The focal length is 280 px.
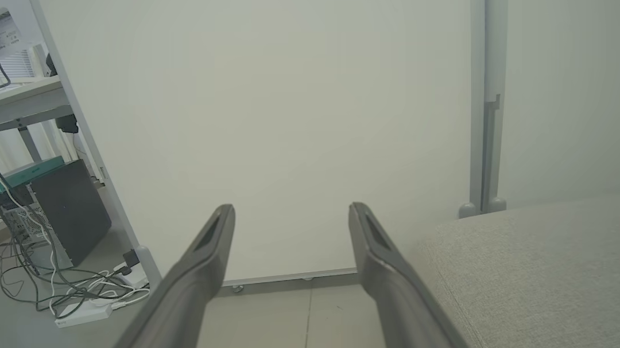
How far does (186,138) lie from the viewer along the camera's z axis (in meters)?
0.69

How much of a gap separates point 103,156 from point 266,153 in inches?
17.33

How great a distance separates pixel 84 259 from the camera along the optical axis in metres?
1.32

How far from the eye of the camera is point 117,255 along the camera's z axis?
1.30 m

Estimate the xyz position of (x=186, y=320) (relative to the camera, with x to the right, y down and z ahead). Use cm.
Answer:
(-3.0, 3.6, 6.7)

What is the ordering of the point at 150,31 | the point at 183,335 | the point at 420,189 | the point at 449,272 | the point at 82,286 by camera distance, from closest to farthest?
the point at 183,335
the point at 449,272
the point at 150,31
the point at 420,189
the point at 82,286

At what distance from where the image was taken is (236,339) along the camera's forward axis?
739 mm

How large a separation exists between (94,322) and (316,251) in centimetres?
76.5

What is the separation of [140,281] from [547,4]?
4.650 ft

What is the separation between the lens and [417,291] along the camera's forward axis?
0.240 feet

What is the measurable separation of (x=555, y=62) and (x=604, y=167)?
0.29 meters

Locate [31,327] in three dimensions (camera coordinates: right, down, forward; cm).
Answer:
(-95.6, 53.1, 88.6)

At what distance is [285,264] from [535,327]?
0.64 m

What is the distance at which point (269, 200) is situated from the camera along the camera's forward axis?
0.76 meters

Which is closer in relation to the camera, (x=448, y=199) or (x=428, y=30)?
(x=428, y=30)

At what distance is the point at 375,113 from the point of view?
672 millimetres

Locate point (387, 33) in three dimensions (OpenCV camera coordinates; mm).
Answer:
(164, -301, 610)

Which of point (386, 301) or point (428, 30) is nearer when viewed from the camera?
point (386, 301)

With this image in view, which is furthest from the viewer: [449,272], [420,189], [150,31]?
[420,189]

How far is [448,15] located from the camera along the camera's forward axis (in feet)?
1.96

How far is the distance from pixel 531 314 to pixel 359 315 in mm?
524

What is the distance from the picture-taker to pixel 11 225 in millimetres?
1077

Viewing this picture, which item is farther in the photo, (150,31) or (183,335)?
(150,31)
